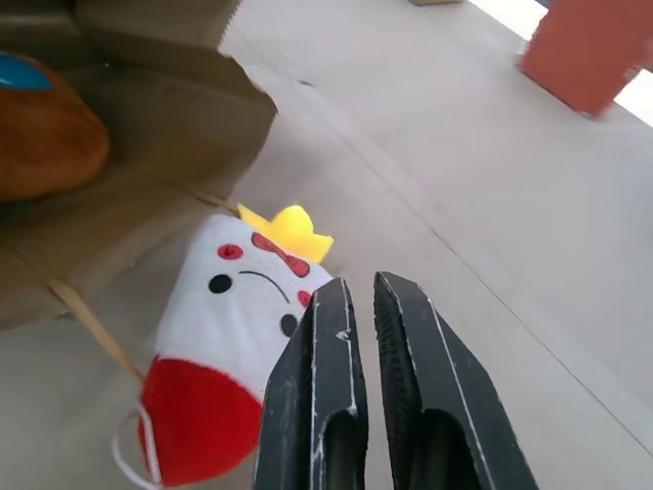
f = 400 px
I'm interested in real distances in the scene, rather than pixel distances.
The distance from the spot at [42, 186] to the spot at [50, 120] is 3.1 centimeters.
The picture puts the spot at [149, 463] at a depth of 11.9 centimeters.
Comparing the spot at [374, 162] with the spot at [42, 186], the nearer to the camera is the spot at [42, 186].
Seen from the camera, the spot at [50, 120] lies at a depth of 18.7 centimeters.
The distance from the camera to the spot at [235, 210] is 19.2 centimeters.
